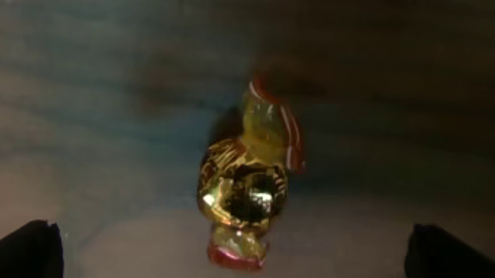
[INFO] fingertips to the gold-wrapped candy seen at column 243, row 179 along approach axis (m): 0.015
